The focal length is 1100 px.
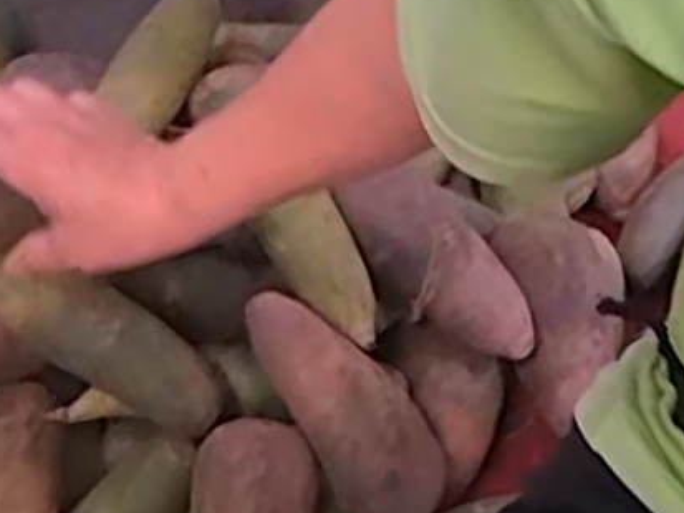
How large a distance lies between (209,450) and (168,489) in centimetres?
4.3

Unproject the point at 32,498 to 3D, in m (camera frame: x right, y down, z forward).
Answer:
(-0.187, 0.146, 0.644)

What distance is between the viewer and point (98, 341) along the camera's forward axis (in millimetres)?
638

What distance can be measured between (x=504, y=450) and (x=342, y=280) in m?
0.20

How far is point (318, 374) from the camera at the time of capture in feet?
2.09

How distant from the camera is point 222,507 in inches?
23.87

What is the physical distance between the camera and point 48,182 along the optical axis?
513 mm

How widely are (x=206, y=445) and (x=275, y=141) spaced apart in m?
0.23

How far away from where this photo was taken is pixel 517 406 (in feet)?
2.55

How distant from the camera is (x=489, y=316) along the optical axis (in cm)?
71.1

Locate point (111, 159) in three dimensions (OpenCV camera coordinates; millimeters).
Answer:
(-111, -46, 525)

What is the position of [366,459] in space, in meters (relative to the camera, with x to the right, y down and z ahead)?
(0.014, 0.117, 0.629)

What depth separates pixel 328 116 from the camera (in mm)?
471

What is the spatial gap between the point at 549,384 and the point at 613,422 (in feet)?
1.11

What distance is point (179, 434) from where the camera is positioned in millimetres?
656

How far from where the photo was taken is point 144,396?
641 millimetres
